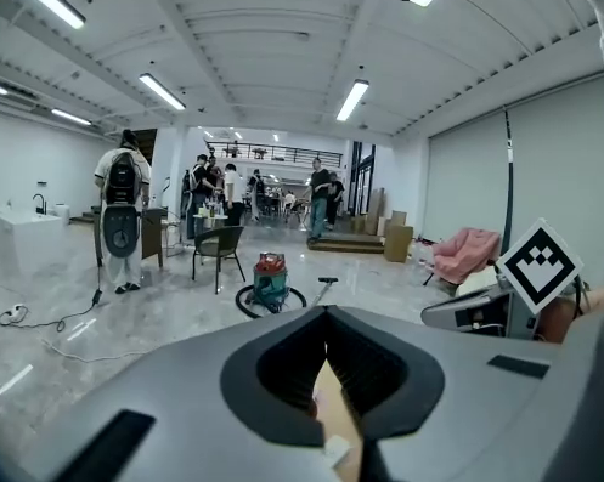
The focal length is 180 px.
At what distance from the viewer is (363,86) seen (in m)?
1.74

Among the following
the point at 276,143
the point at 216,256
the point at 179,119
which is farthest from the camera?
the point at 276,143

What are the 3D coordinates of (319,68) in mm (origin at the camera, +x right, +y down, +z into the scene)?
(178, -2372, 1886)

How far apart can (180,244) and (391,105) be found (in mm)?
4615

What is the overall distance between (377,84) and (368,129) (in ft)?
5.74

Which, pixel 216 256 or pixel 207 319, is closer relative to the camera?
pixel 207 319

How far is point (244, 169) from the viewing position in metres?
4.99

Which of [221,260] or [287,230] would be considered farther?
[287,230]

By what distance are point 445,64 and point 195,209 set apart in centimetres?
468.7

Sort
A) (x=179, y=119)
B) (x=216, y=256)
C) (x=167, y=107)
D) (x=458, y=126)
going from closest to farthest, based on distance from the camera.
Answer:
(x=216, y=256) < (x=458, y=126) < (x=167, y=107) < (x=179, y=119)

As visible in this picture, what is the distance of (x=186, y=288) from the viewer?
1.78m

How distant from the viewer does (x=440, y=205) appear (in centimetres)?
273.5

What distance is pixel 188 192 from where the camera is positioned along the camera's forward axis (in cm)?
333.2

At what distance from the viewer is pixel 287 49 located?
1.56m

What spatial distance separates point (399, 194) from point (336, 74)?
293.5cm

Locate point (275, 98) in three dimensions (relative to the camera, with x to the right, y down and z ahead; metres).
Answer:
(-0.563, -2.630, 2.838)

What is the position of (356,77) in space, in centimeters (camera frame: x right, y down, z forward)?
(73.7, -233.5, 193.7)

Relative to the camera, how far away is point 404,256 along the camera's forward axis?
10.645 feet

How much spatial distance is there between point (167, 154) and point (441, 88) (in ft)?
19.21

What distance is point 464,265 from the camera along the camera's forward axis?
1625 millimetres

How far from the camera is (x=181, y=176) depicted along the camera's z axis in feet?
13.08

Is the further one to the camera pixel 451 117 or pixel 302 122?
pixel 302 122

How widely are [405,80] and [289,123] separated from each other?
8.645 ft
